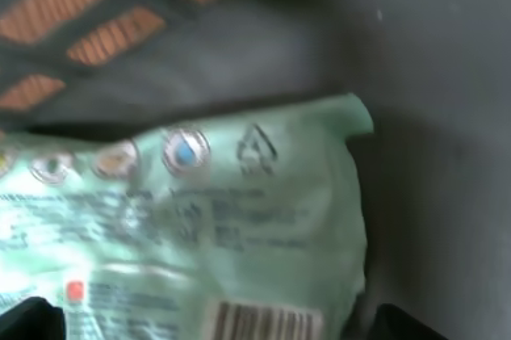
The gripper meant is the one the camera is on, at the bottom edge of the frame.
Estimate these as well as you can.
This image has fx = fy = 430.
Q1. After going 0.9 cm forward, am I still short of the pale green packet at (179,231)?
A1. Yes.

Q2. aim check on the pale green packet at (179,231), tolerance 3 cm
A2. Yes.

